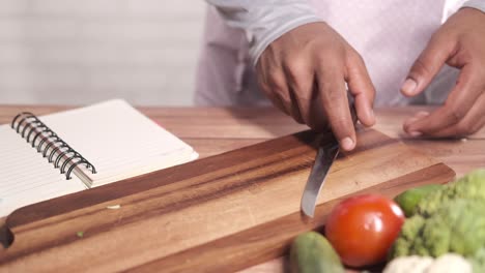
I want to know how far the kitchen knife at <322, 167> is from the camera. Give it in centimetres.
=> I'd say 101.1 centimetres.
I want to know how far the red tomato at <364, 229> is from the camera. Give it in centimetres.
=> I'd say 86.7 centimetres.
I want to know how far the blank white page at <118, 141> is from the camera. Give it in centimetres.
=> I'd say 108.0 centimetres.
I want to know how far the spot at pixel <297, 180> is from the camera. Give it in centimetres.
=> I'd say 99.3 centimetres.
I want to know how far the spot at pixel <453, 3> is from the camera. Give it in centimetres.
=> I'd say 123.4 centimetres.
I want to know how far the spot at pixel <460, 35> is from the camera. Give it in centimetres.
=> I'd say 109.9 centimetres.
